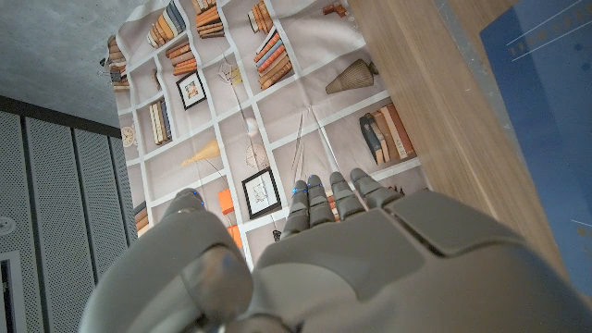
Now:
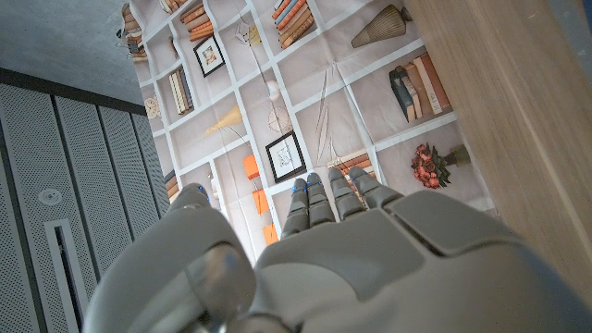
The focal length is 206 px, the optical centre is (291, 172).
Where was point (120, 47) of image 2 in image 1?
[102, 75]
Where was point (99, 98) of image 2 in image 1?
[76, 120]
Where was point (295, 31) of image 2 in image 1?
[274, 75]
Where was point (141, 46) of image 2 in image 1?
[124, 76]
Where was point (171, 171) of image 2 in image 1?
[142, 202]
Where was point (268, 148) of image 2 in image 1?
[244, 183]
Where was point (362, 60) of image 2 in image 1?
[335, 105]
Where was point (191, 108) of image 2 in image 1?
[169, 139]
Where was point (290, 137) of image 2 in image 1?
[267, 173]
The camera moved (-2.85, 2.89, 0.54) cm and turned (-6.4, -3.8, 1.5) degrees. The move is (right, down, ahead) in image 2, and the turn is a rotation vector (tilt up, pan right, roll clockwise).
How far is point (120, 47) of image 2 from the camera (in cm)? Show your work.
Same point in image 1: (102, 75)
Lens distortion: small, but non-square pixels can throw off triangulation
Depth by eye ≈ 109.9 cm
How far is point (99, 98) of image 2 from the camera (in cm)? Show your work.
Same point in image 1: (76, 120)
Lens distortion: small, but non-square pixels can throw off triangulation
Depth by eye ≈ 132.8 cm
